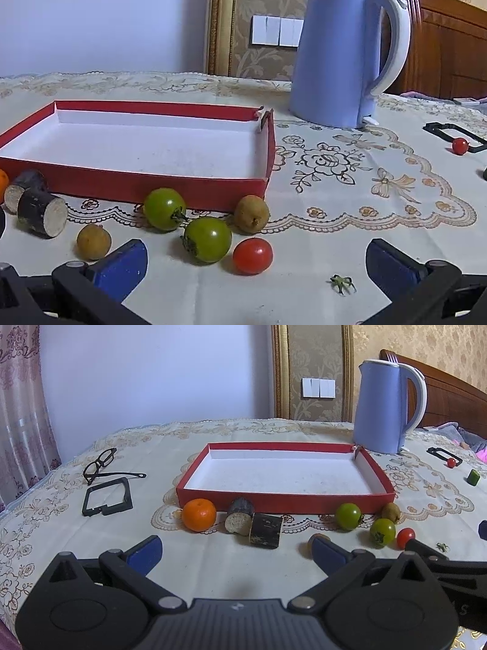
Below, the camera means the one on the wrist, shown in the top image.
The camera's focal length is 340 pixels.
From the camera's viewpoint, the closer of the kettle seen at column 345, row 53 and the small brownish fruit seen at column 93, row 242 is the small brownish fruit.
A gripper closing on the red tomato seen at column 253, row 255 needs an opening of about 3 centimeters.
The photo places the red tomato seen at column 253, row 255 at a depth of 22 centimeters.
